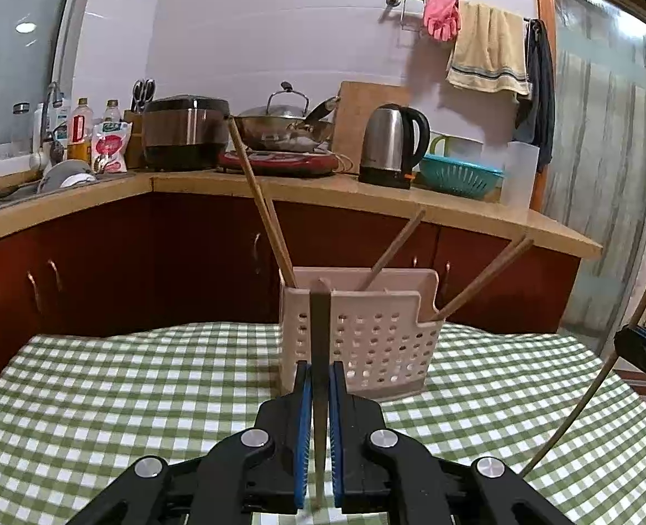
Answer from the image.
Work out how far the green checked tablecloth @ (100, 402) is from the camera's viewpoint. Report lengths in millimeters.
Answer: 307 millimeters
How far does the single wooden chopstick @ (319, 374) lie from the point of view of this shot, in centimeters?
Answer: 10.9 centimeters
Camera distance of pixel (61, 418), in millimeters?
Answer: 266 millimeters
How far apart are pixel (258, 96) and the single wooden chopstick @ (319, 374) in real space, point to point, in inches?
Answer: 52.9 inches
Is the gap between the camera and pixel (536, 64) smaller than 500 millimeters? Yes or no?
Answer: no
